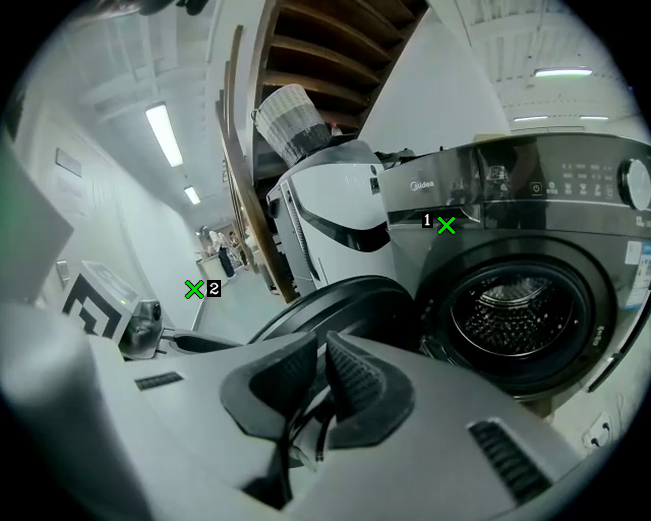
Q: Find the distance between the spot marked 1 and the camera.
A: 0.8 feet
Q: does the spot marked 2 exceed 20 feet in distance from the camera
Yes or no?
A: No
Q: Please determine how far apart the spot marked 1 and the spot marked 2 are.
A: 12.3 feet
